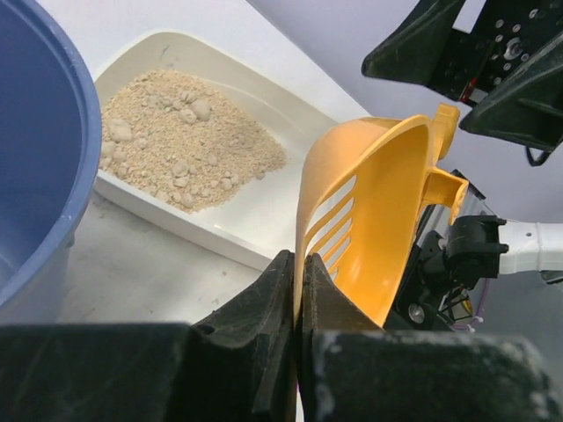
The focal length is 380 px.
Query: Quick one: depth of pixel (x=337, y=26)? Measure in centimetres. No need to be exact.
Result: About 77 cm
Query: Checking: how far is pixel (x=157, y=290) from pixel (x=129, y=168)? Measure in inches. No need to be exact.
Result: About 6 in
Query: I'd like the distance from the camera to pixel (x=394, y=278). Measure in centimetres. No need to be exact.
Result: About 18 cm
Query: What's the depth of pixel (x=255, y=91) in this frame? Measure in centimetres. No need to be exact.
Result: About 58 cm
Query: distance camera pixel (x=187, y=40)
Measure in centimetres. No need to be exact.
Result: About 54 cm
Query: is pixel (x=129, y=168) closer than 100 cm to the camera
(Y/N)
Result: Y
